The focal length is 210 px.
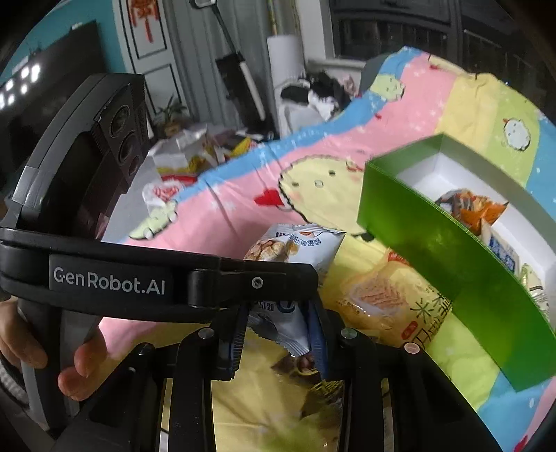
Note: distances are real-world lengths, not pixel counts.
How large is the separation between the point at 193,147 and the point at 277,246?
2.506 ft

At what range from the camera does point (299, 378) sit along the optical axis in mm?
123

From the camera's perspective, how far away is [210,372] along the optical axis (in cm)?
6.2

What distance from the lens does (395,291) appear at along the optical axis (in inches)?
5.16

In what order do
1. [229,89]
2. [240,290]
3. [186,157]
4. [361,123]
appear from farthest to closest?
[229,89], [186,157], [361,123], [240,290]

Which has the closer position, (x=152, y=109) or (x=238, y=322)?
(x=238, y=322)

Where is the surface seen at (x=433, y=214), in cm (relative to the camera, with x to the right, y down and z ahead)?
(10.9, -1.7, 12.0)

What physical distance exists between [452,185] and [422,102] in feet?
0.767

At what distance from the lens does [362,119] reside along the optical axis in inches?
14.11

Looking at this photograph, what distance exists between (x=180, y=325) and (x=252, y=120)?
4.117 ft

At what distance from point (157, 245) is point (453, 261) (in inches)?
10.67

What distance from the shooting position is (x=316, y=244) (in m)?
0.112

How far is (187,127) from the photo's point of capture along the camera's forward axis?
1.836 metres

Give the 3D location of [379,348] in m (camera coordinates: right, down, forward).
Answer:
(0.040, 0.043, 0.069)

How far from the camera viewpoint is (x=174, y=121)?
66.60 inches

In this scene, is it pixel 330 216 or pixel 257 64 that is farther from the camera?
pixel 257 64

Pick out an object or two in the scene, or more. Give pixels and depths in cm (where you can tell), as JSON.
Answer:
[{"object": "yellow rice-cracker bag", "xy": [385, 298], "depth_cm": 12.8}, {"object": "dark gold pack", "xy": [319, 389]}]

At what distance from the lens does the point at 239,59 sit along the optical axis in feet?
2.728
